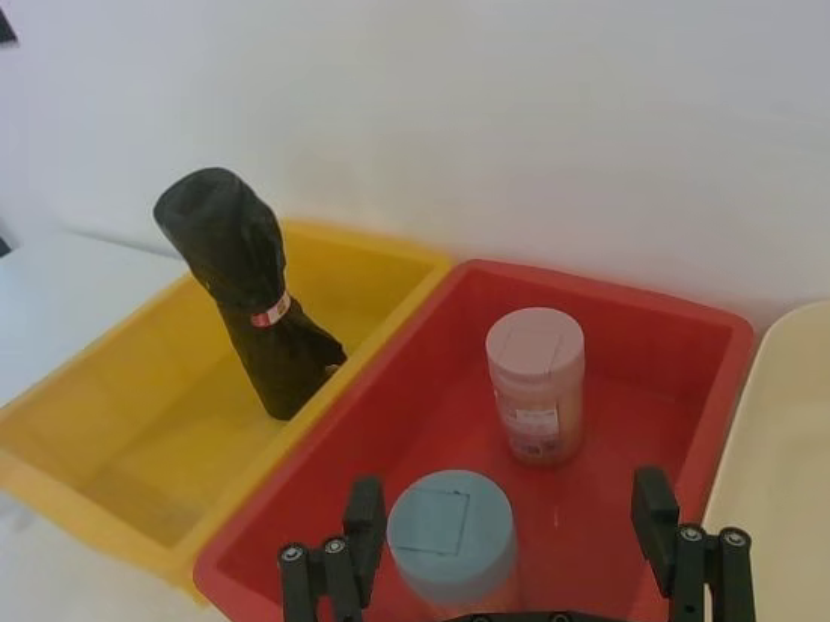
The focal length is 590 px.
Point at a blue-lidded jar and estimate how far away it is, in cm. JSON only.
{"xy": [448, 535], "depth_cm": 22.5}
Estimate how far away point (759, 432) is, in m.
0.33
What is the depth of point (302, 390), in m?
0.37
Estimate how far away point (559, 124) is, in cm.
32.3
